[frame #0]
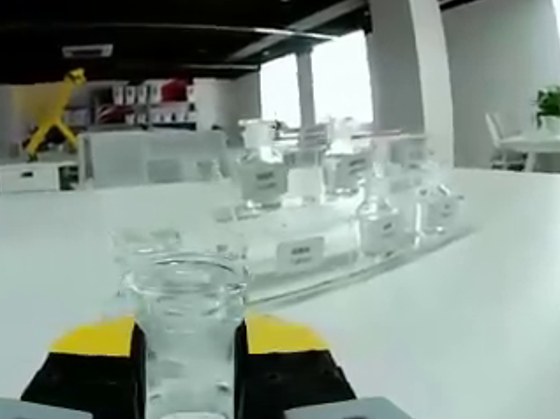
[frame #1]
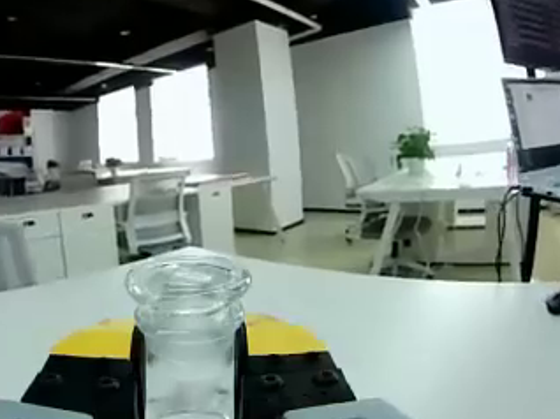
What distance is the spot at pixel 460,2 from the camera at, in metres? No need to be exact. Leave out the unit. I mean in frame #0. 4.5
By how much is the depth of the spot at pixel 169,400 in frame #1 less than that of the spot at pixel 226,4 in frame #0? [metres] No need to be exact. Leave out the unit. 4.3
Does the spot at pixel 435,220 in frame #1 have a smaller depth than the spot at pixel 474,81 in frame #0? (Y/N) Y
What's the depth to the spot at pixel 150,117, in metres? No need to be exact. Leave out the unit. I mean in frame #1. 5.6
